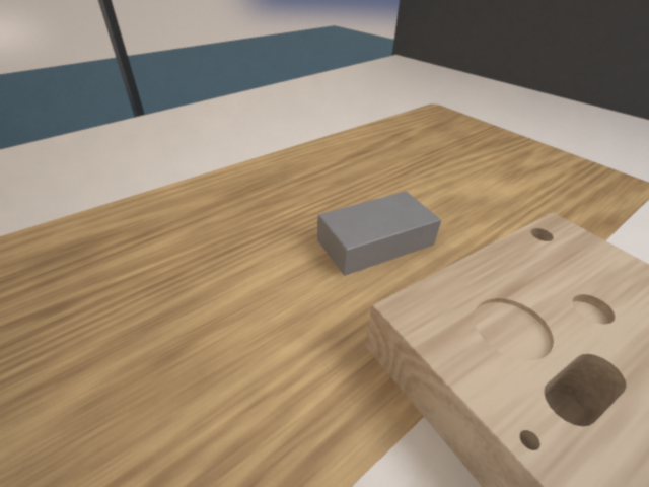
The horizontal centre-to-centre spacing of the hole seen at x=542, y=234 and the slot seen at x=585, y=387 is 4.8 inches.
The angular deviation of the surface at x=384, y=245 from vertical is 0 deg.
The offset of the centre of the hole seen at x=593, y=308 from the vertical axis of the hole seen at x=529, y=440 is 3.9 inches.
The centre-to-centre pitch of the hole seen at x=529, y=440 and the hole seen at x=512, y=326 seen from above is 2.4 inches.
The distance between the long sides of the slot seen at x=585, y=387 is 0.9 inches.
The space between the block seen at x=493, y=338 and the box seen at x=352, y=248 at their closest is 1.9 inches.
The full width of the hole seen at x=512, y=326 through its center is 1.6 inches.
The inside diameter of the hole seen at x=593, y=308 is 0.9 inches.
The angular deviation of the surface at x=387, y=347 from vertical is 0 deg.
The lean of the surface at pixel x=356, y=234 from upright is 90 deg.
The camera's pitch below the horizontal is 40 deg.
